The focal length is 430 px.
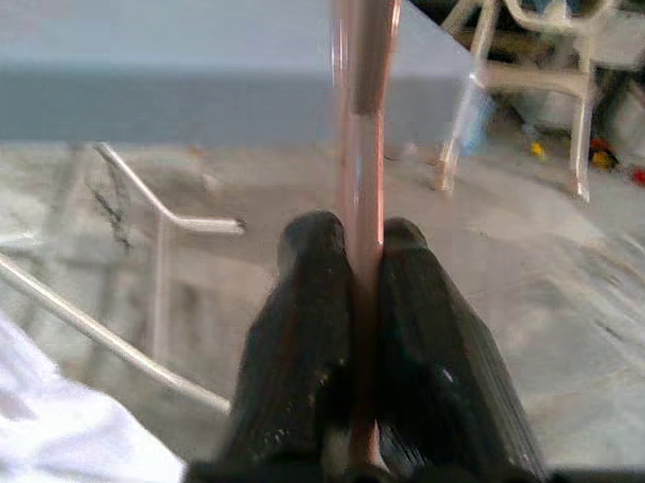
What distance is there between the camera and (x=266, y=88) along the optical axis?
228 mm

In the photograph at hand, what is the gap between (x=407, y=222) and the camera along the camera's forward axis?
0.088 m

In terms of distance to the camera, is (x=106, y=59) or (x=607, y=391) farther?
(x=607, y=391)

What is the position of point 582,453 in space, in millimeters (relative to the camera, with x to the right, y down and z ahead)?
(506, 413, 866)

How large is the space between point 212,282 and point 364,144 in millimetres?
1047

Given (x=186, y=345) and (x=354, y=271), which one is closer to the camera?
(x=354, y=271)

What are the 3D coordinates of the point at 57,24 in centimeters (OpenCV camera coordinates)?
(-15.2, -12.5, 24.7)

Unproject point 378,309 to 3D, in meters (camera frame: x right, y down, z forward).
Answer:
(0.009, 0.011, 0.073)

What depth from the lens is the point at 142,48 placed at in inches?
9.33

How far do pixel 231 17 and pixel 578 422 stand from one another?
3.294ft

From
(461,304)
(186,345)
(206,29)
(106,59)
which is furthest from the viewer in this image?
(186,345)

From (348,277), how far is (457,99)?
0.221m

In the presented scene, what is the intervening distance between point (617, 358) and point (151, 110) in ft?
3.966

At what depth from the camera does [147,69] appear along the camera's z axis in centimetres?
21.8

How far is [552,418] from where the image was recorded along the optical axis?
0.913 m

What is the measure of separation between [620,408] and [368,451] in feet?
3.716

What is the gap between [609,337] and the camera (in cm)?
111.0

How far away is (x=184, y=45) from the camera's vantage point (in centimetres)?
24.9

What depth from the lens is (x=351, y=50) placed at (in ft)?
0.238

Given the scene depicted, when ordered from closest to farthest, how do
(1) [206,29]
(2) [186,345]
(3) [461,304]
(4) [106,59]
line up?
(3) [461,304] → (4) [106,59] → (1) [206,29] → (2) [186,345]

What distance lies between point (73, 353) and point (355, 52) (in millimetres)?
996

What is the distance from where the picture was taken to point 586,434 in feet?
2.943

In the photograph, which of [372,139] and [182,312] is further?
[182,312]
